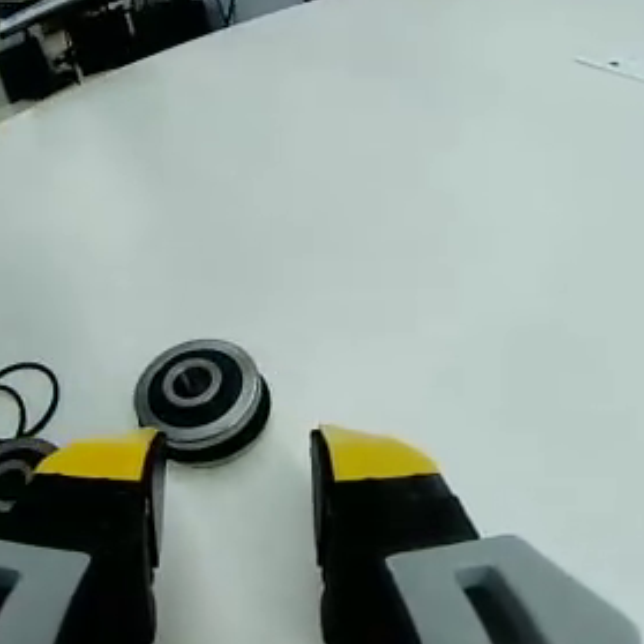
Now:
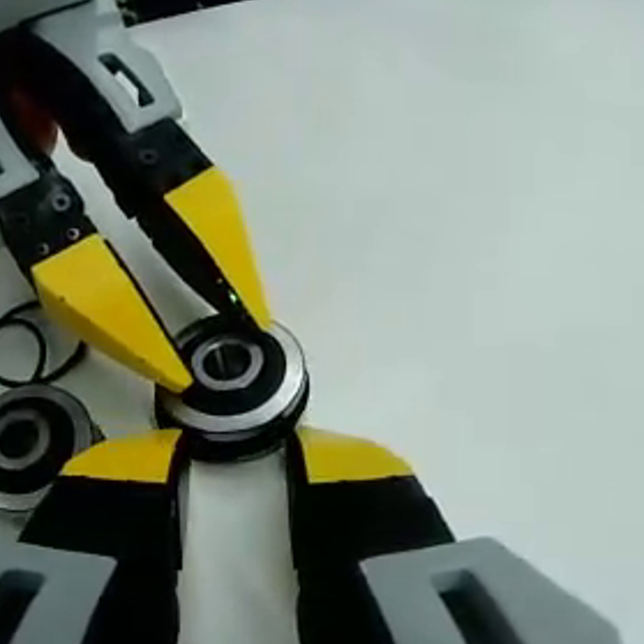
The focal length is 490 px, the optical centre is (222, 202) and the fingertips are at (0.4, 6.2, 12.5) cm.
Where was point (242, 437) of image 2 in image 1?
[207, 445]
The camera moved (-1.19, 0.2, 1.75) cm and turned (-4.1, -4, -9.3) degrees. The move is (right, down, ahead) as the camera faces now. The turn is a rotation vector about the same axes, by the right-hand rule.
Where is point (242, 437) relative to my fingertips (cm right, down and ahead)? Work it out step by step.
Match in image 1: (207, 445)
Lens distortion: too large to triangulate
Depth by eye ≈ 11.4 cm
Right of the camera ≈ 0.5 cm
Down from the camera ≈ 6.0 cm
Offset = (right, down, depth) - fingertips = (0.5, 6.0, 11.4) - (0.4, 6.2, 12.5) = (0.1, -0.2, -1.1) cm
Between the fingers? yes
